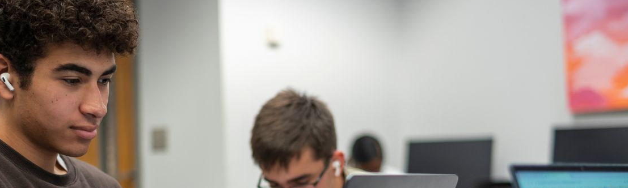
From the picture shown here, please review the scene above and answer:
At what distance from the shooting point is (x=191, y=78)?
4.32 meters

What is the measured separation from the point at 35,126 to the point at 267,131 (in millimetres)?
699

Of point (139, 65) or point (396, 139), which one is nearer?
point (139, 65)

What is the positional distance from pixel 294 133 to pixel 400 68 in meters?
3.73

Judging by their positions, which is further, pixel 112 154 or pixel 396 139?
pixel 396 139

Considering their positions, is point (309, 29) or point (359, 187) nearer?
point (359, 187)

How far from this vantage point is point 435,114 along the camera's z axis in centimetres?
544

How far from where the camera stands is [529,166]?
1.12 metres

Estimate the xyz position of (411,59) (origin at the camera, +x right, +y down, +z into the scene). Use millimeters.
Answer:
(640, -225, 5564)

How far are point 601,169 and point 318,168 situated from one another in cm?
80

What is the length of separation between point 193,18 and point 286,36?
0.57m

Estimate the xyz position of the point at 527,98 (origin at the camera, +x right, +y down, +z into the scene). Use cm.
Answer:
(127, 3, 505)

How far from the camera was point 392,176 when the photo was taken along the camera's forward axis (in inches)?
55.5

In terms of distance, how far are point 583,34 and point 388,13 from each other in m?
1.28

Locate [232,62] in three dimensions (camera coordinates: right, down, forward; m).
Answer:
(-0.41, -0.16, 4.23)

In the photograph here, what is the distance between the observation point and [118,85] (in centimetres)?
469

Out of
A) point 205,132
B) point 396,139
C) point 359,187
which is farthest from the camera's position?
point 396,139

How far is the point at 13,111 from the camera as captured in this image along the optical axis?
1.36 m

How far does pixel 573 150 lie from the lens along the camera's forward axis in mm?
4616

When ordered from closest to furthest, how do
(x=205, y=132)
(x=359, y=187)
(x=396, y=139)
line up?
(x=359, y=187) → (x=205, y=132) → (x=396, y=139)

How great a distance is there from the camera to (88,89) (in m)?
1.35

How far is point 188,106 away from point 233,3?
57 centimetres

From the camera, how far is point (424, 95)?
18.0 feet
